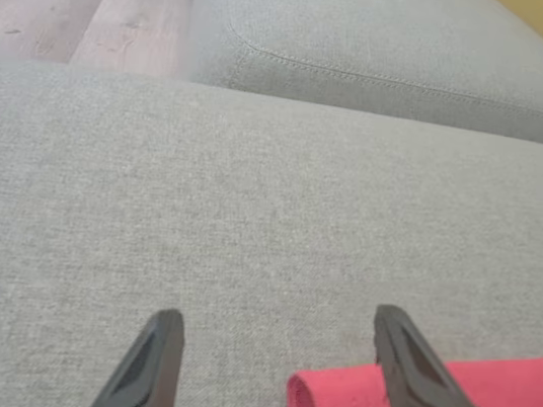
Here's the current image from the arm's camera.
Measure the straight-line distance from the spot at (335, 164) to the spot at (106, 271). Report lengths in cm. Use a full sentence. A string stretched from the spot at (335, 164) to the spot at (106, 271) would measure 15.0 cm.
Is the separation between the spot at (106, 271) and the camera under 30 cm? Yes.
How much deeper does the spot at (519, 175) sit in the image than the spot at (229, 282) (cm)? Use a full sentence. The spot at (519, 175) is more remote from the camera than the spot at (229, 282) by 14.1 cm.
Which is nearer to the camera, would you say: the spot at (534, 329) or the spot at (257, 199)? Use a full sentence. Of the spot at (534, 329) and the spot at (257, 199), the lower depth value goes to the spot at (534, 329).
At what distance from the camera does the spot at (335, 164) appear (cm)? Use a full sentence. From where the picture was taken, the spot at (335, 164) is about 28.8 cm away.
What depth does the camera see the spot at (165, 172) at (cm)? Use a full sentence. Relative to the camera, the spot at (165, 172) sits at a depth of 24.4 cm.
